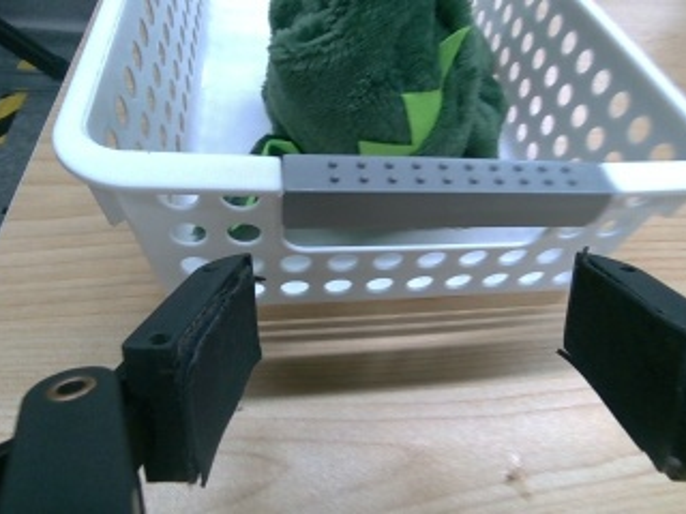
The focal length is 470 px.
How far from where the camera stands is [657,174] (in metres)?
0.116

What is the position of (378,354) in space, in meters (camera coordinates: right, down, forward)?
(0.012, 0.034, 0.160)

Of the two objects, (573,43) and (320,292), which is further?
(573,43)

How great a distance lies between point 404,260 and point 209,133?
0.124 m

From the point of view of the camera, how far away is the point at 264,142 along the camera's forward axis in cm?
17.3

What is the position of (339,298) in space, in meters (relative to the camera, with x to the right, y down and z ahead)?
(-0.001, 0.014, 0.158)

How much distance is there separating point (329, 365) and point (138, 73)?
10.9 centimetres

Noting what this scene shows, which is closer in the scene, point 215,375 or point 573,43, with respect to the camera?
point 215,375

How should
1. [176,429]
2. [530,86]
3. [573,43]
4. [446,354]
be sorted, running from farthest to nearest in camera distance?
[530,86]
[573,43]
[446,354]
[176,429]

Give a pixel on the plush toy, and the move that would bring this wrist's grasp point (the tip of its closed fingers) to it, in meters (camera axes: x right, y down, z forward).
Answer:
(371,73), offset (-0.007, -0.059, 0.017)

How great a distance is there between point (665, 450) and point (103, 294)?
0.165 meters

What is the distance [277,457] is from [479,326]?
0.084 metres

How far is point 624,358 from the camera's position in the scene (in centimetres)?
8.1

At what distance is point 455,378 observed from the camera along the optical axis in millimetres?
157

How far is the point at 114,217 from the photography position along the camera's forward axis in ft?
0.379

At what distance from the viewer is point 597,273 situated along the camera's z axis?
8.8 cm

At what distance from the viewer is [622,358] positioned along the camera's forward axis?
8.1 centimetres

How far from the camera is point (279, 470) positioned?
13.5 centimetres
